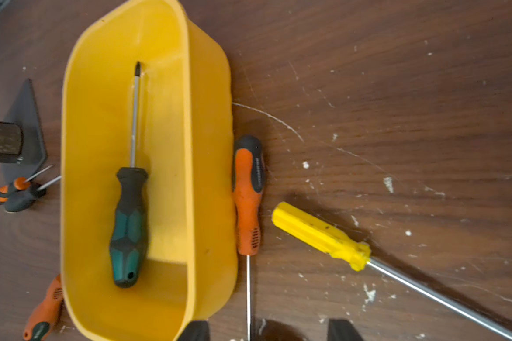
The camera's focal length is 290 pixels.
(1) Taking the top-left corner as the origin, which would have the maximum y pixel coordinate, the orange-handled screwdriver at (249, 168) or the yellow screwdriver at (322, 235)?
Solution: the yellow screwdriver
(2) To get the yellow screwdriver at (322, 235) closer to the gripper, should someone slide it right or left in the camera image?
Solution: left
